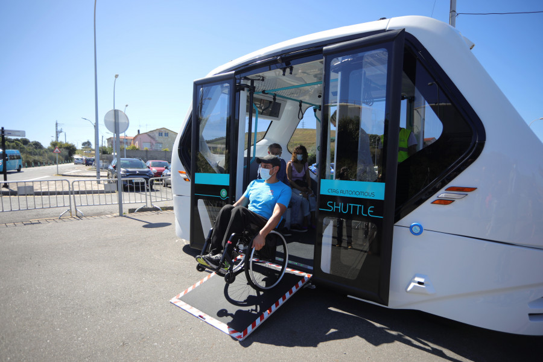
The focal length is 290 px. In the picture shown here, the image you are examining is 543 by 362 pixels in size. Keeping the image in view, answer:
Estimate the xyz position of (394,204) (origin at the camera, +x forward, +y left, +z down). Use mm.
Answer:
(2527, -1080, 209)

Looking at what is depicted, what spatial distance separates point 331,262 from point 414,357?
39.3 inches

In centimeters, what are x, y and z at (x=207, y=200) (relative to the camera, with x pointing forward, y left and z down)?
(407, 91, 28)

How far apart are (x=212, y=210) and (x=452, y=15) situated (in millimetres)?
7419

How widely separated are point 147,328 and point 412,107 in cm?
318

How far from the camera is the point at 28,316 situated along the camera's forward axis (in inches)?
110

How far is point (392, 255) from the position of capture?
2594 millimetres

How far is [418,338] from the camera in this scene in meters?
2.61

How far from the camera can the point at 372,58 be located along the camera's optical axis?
8.80ft

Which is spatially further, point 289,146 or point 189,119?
point 289,146

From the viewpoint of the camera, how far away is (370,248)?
265 centimetres

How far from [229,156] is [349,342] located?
254cm

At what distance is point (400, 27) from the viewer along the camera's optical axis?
8.50 feet

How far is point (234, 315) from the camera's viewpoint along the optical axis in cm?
284

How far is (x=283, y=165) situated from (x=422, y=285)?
3.19 metres

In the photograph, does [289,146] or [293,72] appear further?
[289,146]

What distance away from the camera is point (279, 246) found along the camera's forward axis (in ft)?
12.5

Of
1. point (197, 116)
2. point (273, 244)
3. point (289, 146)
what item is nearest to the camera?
point (273, 244)

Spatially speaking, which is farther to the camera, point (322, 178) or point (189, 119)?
point (189, 119)

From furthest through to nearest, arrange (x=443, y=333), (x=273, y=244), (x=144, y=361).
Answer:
(x=273, y=244), (x=443, y=333), (x=144, y=361)

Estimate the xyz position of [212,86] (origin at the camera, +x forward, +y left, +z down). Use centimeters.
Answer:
(413, 85, -135)

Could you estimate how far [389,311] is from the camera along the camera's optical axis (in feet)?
10.1

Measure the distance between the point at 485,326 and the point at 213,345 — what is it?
2.21m
